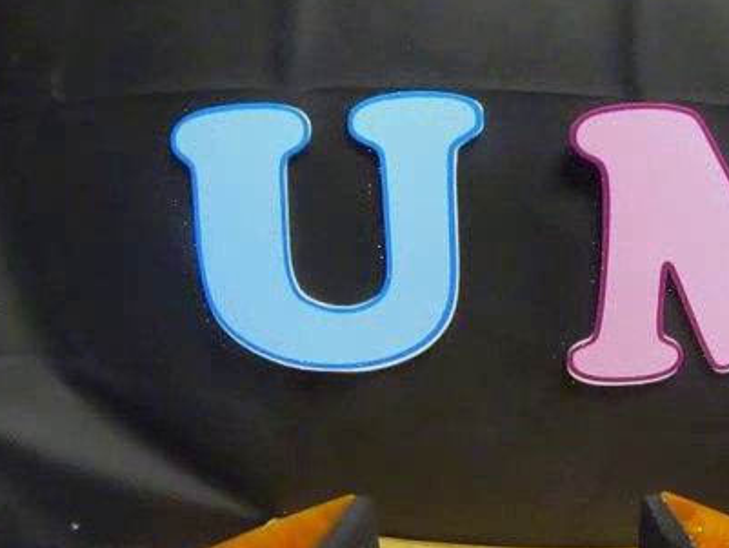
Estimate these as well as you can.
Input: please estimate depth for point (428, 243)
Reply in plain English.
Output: Estimated at 21.6 in.
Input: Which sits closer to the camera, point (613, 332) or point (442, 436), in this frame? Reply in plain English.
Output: Point (613, 332) is the nearer one.
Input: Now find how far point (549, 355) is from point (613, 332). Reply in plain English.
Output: Best guess: 2.7 in.
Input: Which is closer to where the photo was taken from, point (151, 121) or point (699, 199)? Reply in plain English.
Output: Point (699, 199) is nearer.
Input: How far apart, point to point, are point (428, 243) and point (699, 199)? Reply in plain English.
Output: Roughly 10.4 in.
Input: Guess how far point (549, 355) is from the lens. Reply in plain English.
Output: That's 21.5 in.
